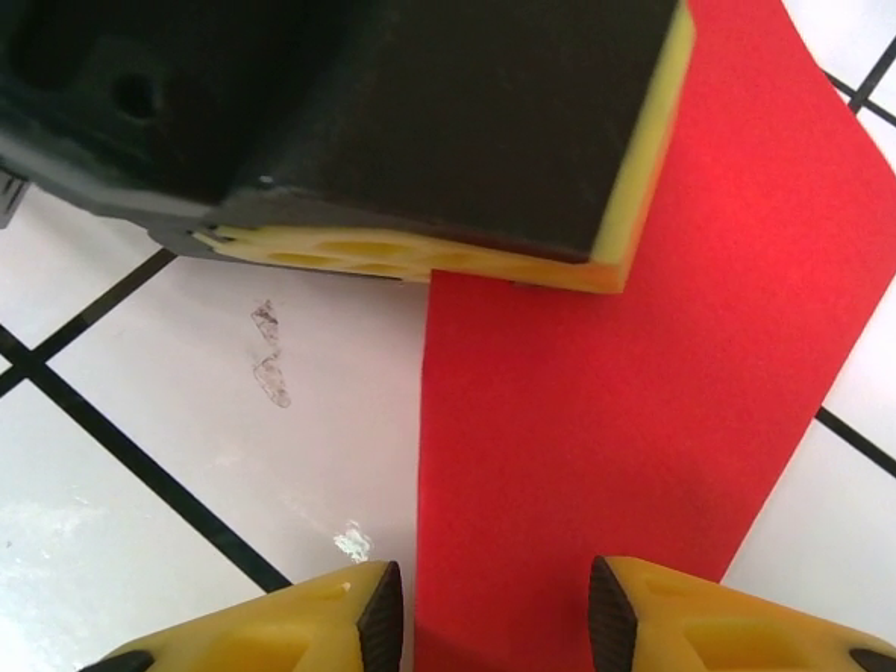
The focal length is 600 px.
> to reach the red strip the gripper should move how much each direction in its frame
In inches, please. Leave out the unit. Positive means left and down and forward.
(-1, -1, 2)
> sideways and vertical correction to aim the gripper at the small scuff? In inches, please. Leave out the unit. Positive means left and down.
(2, -1)
